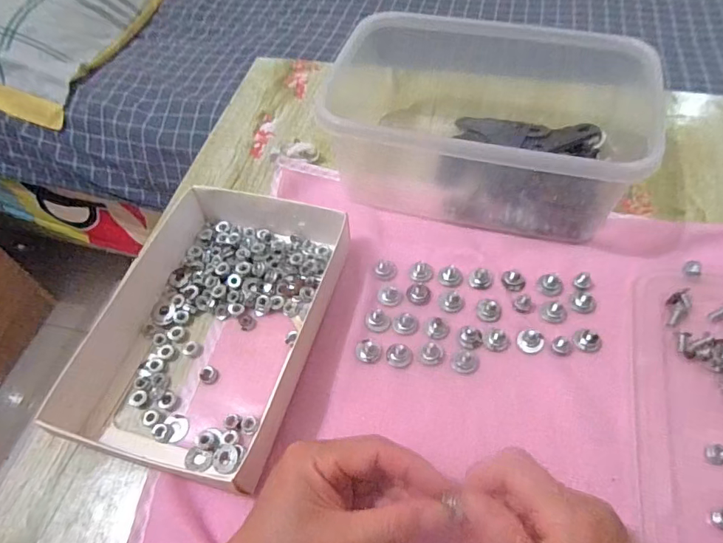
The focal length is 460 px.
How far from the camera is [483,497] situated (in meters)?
0.210

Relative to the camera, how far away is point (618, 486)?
0.260 m

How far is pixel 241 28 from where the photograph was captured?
82.4 cm

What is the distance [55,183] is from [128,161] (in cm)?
14.0

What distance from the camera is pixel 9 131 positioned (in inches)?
28.01

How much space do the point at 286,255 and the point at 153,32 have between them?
0.649 m

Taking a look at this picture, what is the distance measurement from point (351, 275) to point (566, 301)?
16.3 centimetres

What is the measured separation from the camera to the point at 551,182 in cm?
38.6

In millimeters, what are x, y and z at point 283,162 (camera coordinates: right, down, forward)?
(-70, -97, 435)

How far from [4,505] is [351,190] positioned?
33.9cm

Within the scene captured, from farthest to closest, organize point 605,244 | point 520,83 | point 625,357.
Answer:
point 520,83
point 605,244
point 625,357

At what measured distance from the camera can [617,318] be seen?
12.77 inches

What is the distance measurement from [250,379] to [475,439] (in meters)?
0.160

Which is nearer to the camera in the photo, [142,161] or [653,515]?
[653,515]

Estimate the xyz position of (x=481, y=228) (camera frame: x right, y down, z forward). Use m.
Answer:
(0.099, -0.034, 0.384)

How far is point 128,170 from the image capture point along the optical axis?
67.5cm

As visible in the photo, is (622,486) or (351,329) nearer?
(622,486)

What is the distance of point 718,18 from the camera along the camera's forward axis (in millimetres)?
775

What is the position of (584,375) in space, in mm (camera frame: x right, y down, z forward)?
(151, 71, 304)

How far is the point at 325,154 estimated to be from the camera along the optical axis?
457mm

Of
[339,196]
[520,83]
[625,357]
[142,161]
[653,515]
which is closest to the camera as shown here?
[653,515]

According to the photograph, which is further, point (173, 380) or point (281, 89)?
point (281, 89)

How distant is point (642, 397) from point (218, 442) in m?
0.279
